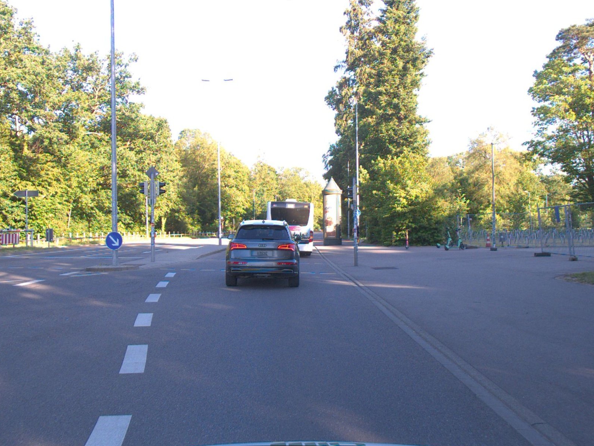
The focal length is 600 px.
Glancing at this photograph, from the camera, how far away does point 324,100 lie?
79572mm

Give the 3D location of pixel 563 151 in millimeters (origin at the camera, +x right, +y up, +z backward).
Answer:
(27503, 7020, -62445)

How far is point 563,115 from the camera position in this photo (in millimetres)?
62130

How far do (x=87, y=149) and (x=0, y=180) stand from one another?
23.7m

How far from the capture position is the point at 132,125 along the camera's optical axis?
247ft

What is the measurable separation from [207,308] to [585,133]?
61.7m

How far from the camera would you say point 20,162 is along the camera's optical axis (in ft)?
187

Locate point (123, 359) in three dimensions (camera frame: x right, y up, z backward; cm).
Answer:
(-191, -144, -660)

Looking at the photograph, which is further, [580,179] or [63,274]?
[580,179]

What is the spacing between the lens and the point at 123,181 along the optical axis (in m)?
73.5

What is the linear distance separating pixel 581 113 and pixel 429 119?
1708cm

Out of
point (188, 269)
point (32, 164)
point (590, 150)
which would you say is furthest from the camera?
point (590, 150)

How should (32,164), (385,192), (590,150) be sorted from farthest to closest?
(590,150), (32,164), (385,192)

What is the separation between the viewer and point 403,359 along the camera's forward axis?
22.3 ft

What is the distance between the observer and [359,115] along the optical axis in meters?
65.6

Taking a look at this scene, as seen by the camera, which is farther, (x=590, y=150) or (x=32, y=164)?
(x=590, y=150)

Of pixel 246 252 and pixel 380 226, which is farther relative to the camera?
pixel 380 226

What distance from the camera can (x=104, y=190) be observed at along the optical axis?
6724cm

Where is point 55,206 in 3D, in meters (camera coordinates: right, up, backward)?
(-22.34, 1.48, -54.97)

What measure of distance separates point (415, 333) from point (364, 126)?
58467 mm

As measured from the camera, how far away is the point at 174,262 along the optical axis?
23261 millimetres

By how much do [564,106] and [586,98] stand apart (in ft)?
6.78

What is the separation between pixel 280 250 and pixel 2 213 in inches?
2109
